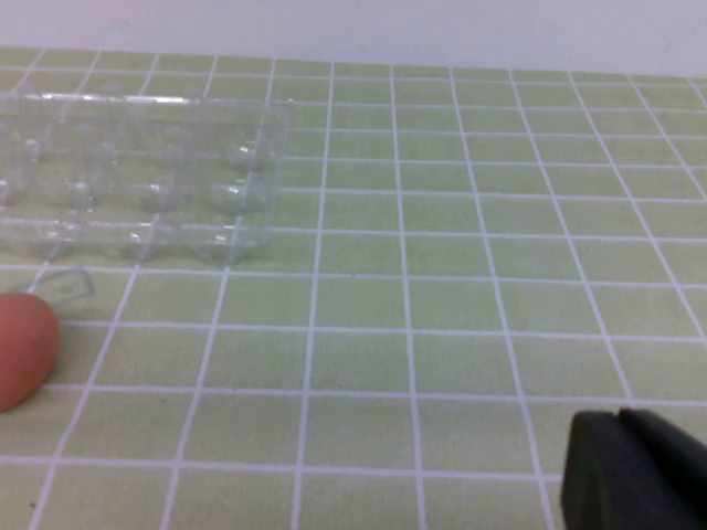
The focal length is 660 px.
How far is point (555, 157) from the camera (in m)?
0.436
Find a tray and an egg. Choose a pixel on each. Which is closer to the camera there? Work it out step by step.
Tray: pixel (134, 178), depth ≈ 40.0 cm
Egg: pixel (22, 348), depth ≈ 26.5 cm
Comparison: 26.5 < 40.0
Closer to the camera: egg
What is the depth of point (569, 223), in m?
0.386
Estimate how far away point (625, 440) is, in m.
0.101
